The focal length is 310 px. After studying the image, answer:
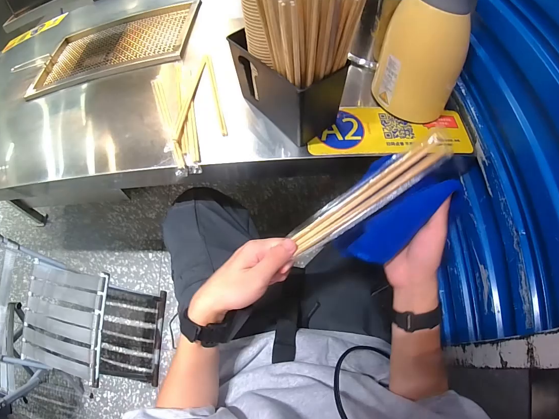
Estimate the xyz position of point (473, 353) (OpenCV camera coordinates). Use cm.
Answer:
(37.3, 28.0, 46.7)

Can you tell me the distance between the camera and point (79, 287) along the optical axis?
0.682m

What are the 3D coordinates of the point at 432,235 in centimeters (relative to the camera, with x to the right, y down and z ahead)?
(16.7, 2.9, 31.1)

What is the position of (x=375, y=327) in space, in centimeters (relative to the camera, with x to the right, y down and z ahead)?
(16.5, 20.4, 49.4)

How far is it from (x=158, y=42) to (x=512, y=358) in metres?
1.003

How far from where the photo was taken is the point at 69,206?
1292mm

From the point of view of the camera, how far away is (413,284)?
1.097ft

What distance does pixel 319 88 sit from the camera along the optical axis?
1.325 ft

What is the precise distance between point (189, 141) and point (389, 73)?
34.9 cm

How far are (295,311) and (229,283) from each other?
20.2 centimetres

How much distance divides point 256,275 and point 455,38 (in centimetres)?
43.8

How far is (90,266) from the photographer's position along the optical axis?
1.141 meters

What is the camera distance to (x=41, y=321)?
0.639 metres

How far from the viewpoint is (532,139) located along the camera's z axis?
1.056 ft

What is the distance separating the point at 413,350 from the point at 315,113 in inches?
14.16

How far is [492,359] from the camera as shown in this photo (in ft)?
1.321

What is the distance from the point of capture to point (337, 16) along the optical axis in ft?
0.927
